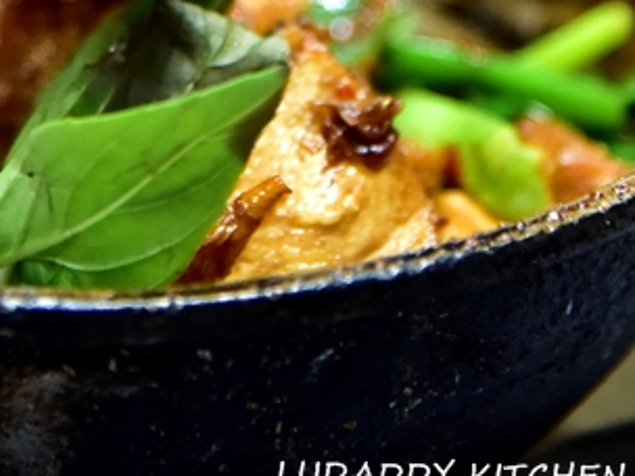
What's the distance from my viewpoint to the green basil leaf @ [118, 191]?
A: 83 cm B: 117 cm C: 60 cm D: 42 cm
D
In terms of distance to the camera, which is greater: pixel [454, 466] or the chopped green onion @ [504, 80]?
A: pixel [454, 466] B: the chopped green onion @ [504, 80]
B
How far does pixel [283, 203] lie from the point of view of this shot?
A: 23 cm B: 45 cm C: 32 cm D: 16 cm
B
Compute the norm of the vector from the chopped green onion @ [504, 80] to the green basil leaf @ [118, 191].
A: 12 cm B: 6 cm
A
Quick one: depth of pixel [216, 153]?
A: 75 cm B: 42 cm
B
